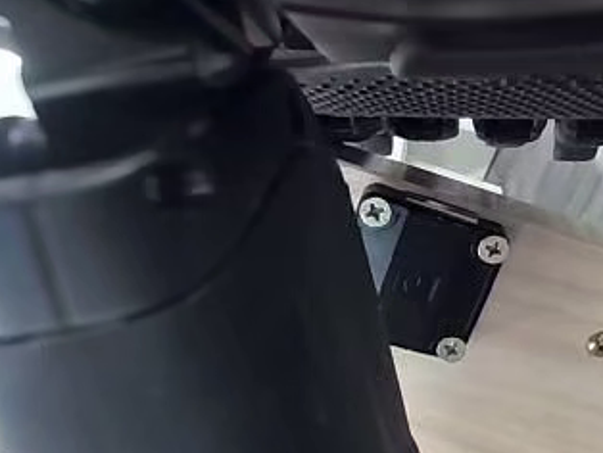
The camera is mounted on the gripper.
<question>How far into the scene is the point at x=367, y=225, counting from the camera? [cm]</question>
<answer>About 12.5 cm.</answer>
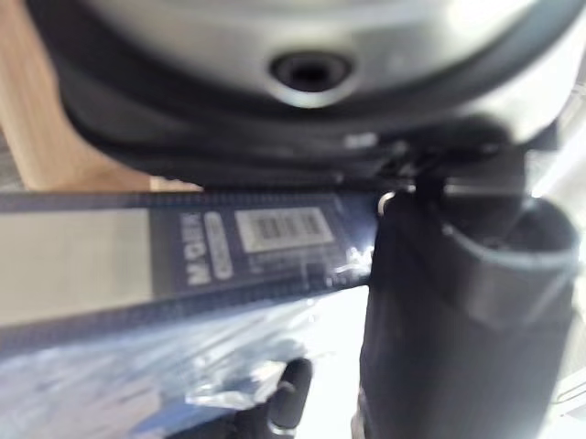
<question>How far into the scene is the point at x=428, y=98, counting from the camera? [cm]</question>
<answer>About 4.6 cm.</answer>
